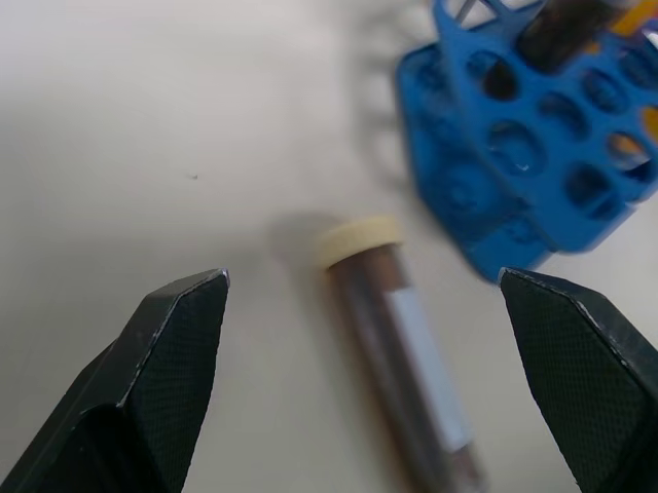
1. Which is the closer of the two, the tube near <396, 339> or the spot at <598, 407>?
The spot at <598, 407>, I think.
